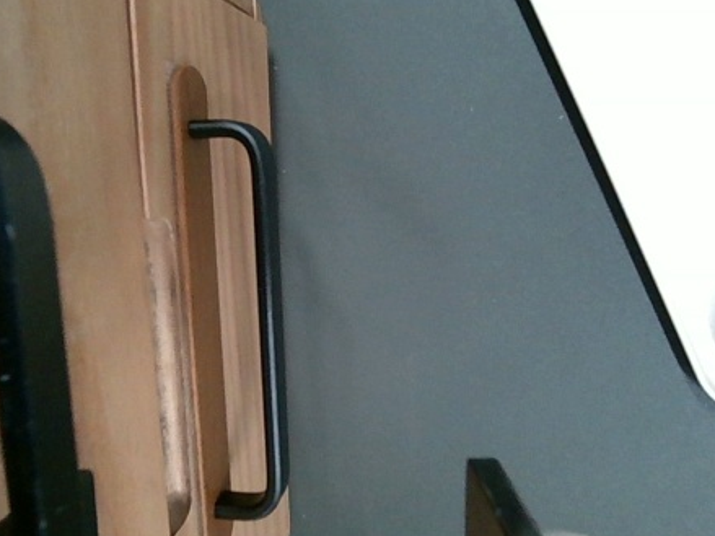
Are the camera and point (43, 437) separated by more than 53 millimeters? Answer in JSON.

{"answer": true}

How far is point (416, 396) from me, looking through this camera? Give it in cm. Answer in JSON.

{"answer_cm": 39.3}

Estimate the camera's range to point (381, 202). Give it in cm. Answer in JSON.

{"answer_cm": 37.3}

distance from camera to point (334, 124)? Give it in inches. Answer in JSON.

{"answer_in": 14.5}

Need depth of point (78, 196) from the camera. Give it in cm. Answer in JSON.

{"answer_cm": 17.9}

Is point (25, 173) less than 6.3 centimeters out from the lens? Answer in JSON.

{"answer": false}

